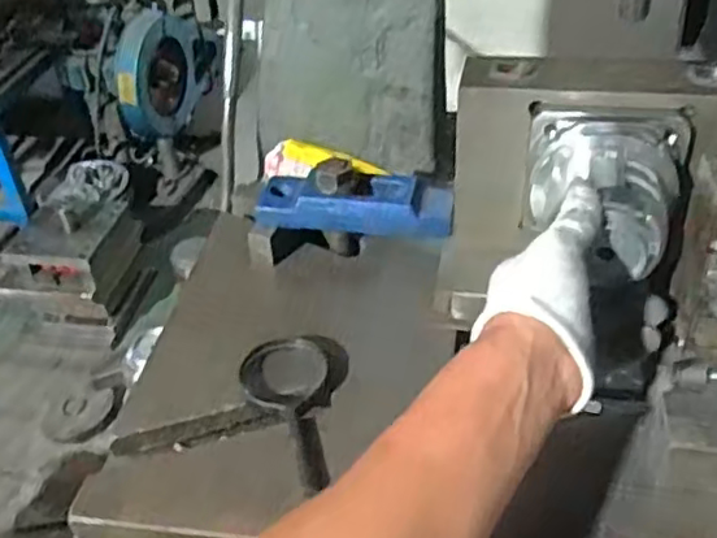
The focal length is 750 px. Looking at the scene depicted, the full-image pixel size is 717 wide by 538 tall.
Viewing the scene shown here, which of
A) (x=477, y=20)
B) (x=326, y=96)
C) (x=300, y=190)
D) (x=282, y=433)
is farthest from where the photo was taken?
(x=477, y=20)

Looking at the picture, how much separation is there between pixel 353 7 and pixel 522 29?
1.436 m

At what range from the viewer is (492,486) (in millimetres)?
328

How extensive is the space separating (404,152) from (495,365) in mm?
388

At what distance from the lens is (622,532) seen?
0.419 metres

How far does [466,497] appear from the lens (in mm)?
317

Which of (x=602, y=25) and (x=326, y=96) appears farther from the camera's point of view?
(x=602, y=25)

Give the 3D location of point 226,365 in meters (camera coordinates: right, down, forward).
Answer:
(-0.094, 0.069, 0.535)

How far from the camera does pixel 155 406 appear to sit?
20.38 inches

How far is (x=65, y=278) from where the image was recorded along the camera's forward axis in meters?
1.553

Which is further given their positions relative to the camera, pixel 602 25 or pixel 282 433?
pixel 602 25

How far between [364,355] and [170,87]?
134.9cm

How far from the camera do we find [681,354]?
47.2cm

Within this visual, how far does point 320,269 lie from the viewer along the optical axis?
0.632m

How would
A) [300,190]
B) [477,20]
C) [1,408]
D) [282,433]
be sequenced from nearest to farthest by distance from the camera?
[282,433] → [300,190] → [1,408] → [477,20]

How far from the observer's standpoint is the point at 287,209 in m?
0.605

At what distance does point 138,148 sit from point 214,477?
1702 mm

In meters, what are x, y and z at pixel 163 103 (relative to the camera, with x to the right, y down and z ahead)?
(-0.453, -0.384, 1.736)

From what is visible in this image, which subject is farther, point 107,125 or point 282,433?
point 107,125

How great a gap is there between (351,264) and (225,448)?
0.213 metres

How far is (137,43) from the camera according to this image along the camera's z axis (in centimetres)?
158.9

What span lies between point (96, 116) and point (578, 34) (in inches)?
47.59

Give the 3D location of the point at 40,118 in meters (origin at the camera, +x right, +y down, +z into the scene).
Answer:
(-0.853, -0.403, 2.013)
